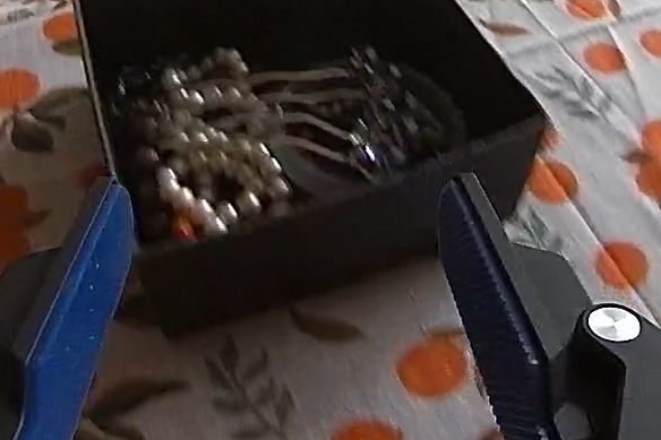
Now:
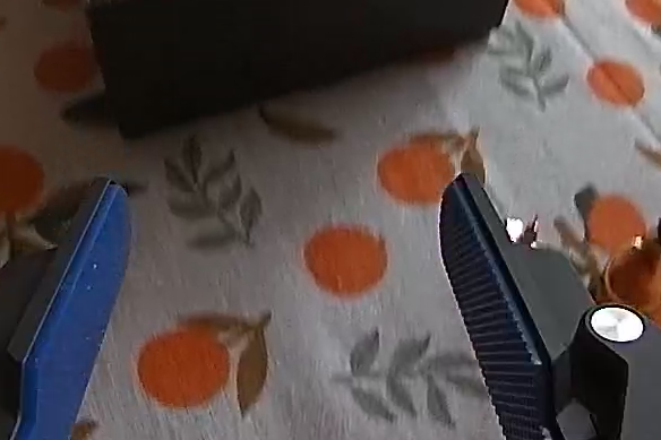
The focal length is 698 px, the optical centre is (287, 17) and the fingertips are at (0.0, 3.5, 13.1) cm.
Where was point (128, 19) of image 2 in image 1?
[172, 258]
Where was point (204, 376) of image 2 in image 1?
out of view
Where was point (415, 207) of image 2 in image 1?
[431, 401]
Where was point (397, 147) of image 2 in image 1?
[416, 344]
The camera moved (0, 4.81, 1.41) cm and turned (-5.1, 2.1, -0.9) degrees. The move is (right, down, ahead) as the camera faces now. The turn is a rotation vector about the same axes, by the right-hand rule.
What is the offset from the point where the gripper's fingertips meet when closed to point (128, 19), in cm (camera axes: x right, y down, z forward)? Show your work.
Match in image 1: (172, 258)
Lens distortion: too large to triangulate
Depth ≈ 16.2 cm
Right of the camera = (x - centre x) · depth / focal length = (128 - 287) · 16.2 / 698 = -3.7 cm
Down from the camera = (y - centre y) · depth / focal length = (19 - 17) · 16.2 / 698 = 0.0 cm
Offset = (right, down, depth) - fingertips = (-3.7, 0.0, 16.2) - (0.0, 3.5, 13.1) = (-3.7, -3.5, 3.1) cm
Between the fingers? no
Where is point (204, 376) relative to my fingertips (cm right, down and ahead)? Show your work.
Match in image 1: out of view, so can't triangulate
Depth ≈ 14.8 cm
Right of the camera ≈ -2.0 cm
Down from the camera ≈ 8.5 cm
Offset = (right, down, depth) - fingertips = (-2.0, 8.5, 14.8) - (0.0, 3.5, 13.1) = (-2.0, 5.0, 1.7) cm
Between the fingers? no
